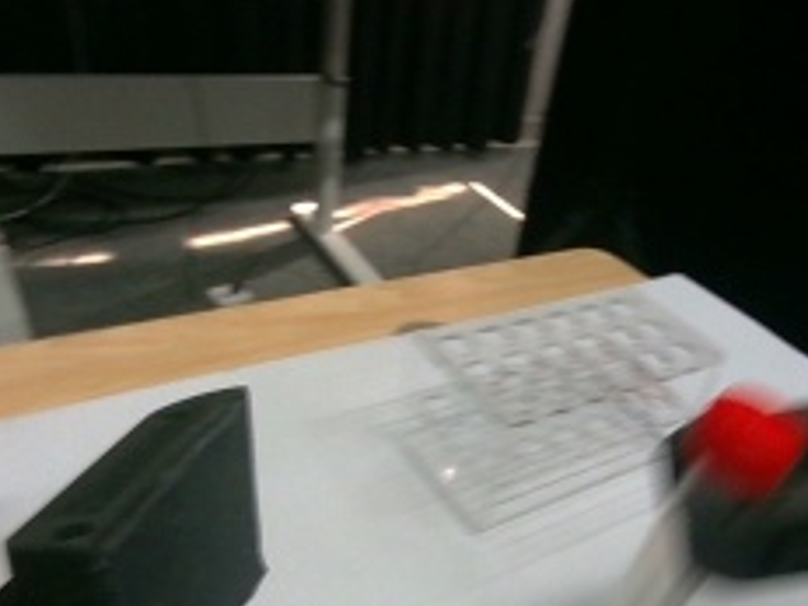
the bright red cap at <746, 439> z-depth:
0.157 metres
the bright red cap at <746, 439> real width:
0.020 metres
